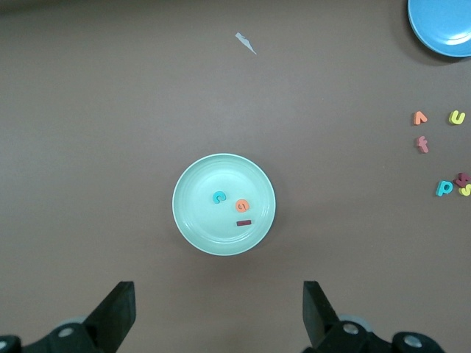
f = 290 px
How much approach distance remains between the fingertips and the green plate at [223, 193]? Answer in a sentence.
Counting only the direction the gripper points, the green plate is ahead of the jaw tips by 398 millimeters.
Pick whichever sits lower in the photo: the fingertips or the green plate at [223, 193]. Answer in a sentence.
The fingertips are lower in the photo.
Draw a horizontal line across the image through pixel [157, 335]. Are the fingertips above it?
Yes.
